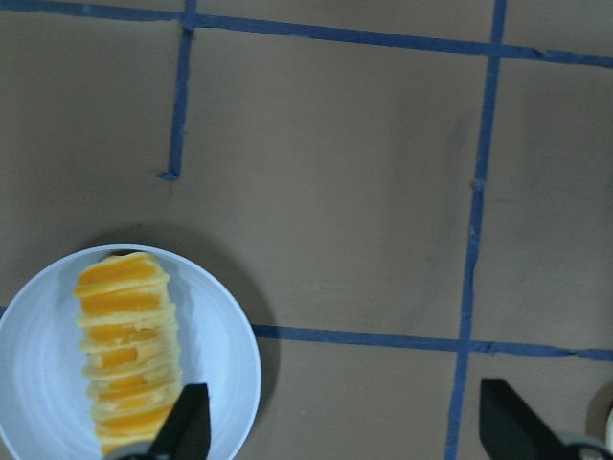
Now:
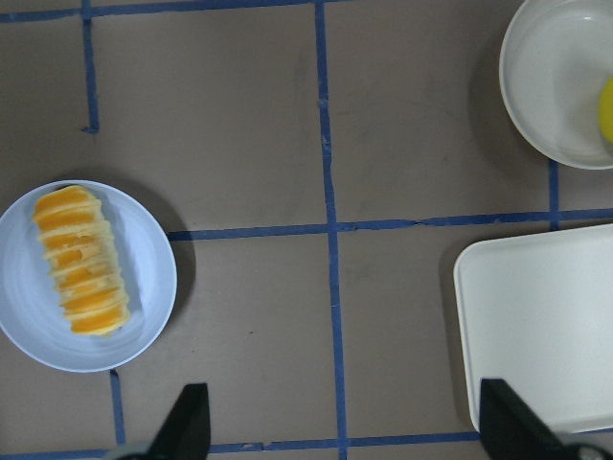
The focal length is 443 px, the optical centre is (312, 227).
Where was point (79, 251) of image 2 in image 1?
[134, 349]
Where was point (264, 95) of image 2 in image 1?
[404, 164]
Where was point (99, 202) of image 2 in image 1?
[167, 278]
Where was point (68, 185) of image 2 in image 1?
[130, 251]
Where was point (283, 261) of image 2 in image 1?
[394, 381]
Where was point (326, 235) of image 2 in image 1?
[454, 354]
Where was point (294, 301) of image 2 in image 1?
[401, 435]
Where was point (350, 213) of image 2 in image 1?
[489, 329]
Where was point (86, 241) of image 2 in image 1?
[147, 335]
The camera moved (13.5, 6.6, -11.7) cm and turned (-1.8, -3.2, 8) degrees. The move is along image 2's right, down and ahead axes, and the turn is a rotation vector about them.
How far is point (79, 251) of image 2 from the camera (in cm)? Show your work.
Same point in image 1: (134, 349)
Lens distortion: small
Without the rotation = (134, 349) rotated by (1.8, 3.2, -8) degrees = (181, 353)
Shift in x = 181 - 79 = 102 px
Pixels from centre = 181 - 312 = -131 px
Depth = (focal length * move right - pixels from centre * move ahead) / shift = (443 * 13.5 - (-131) * (-11.7)) / 102 = (5980.5 - 1532.7) / 102 = 4447.8 / 102 = 43.6 cm
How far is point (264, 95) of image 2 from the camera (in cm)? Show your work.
Same point in image 1: (404, 164)
Lens distortion: small
Without the rotation = (404, 164) rotated by (1.8, 3.2, -8) degrees = (420, 135)
Shift in x = 420 - 264 = 156 px
Pixels from centre = 420 - 312 = 108 px
Depth = (focal length * move right - pixels from centre * move ahead) / shift = (443 * 13.5 - 108 * (-11.7)) / 156 = (5980.5 - (-1263.6)) / 156 = 7244.1 / 156 = 46.4 cm
